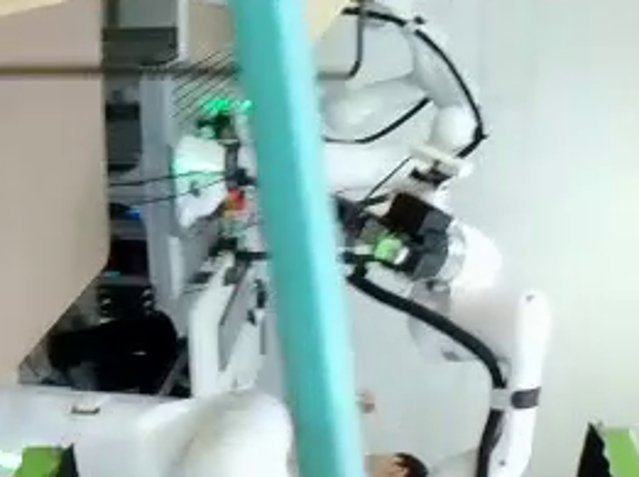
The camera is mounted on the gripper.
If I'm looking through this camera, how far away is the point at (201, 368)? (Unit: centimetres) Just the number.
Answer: 225
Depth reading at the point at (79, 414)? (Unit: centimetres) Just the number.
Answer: 102
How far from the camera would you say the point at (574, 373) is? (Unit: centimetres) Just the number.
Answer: 400
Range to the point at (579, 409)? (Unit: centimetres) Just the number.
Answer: 406
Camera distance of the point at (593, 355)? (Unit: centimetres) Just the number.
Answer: 397
